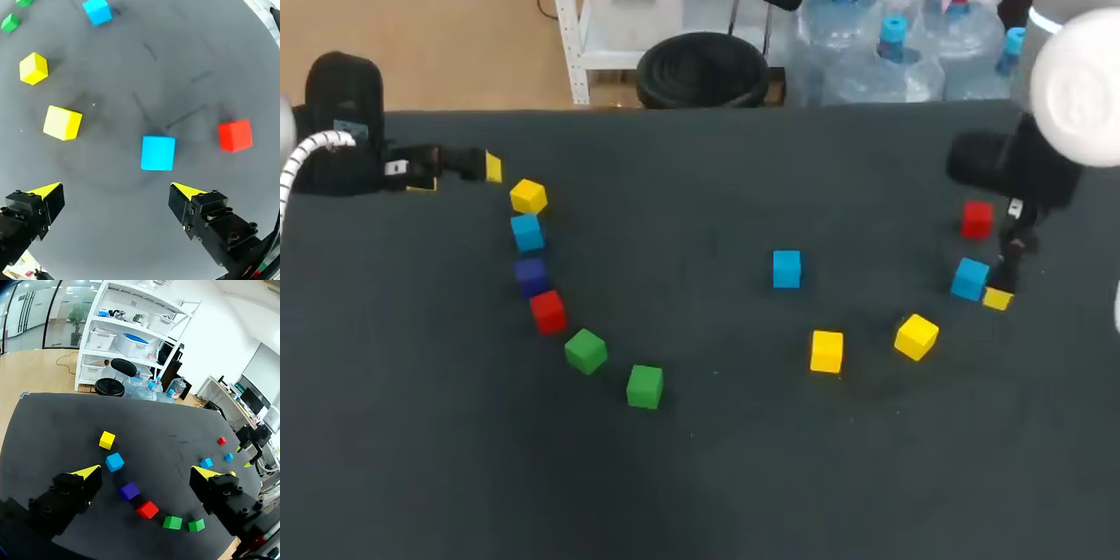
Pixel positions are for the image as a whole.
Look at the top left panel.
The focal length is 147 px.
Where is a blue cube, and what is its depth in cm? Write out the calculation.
Pixel: (158, 153)
Edges: (157, 170), (159, 136)
Size in pixels = sqrt((159 - 157)**2 + (170 - 136)**2) = 34 px
Actual size ~ 3.1 cm
Depth = focal length * actual size / size in pixels = 147 * 3.1 / 34 = 13.4 cm
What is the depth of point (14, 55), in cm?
19.1
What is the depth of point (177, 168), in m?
0.155
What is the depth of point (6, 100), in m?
0.193
